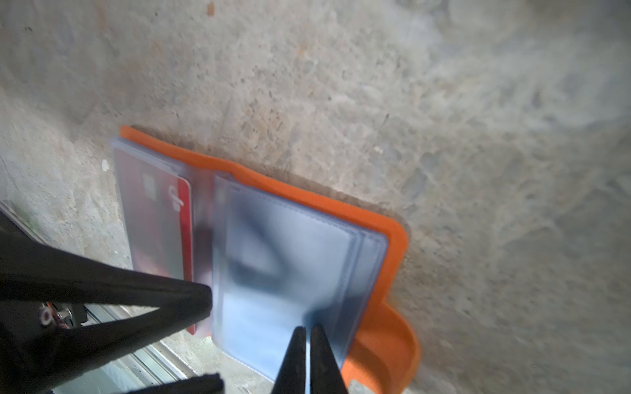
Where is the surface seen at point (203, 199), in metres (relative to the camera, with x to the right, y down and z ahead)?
(-0.044, -0.005, 0.096)

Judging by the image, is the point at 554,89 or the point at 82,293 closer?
the point at 554,89

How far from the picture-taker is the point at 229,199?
0.09m

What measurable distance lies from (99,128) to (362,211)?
15.7 cm

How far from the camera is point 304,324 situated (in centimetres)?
9.5

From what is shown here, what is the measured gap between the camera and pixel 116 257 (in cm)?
17.2

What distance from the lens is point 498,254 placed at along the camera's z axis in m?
0.06

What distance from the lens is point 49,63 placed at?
0.13 metres

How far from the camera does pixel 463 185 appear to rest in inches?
2.40

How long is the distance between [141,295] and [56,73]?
0.15 meters

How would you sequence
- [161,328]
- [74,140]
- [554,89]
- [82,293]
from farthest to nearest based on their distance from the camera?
[74,140], [161,328], [82,293], [554,89]

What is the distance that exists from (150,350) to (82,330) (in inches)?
5.20

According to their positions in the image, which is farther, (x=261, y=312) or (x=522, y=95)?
(x=261, y=312)

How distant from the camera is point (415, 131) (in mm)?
62

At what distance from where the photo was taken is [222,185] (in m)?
0.09

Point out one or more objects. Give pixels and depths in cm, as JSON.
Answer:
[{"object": "red card", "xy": [184, 218], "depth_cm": 9.8}, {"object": "blurred sleeve", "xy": [290, 255], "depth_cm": 8.8}]

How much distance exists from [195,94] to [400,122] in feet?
0.27

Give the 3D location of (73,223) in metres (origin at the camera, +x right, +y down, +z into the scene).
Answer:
(-0.198, 0.008, 0.189)
